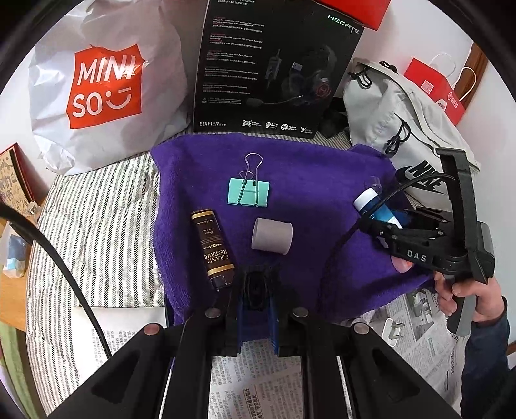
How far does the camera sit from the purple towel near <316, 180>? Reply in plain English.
The purple towel near <316, 180> sits about 252 millimetres away.
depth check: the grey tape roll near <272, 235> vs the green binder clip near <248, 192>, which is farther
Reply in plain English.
The more distant is the green binder clip.
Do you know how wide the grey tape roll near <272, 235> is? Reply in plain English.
Roughly 34 millimetres.
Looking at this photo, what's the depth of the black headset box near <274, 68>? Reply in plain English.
Close to 200 millimetres.
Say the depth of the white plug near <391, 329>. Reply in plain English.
Depth: 165 millimetres.
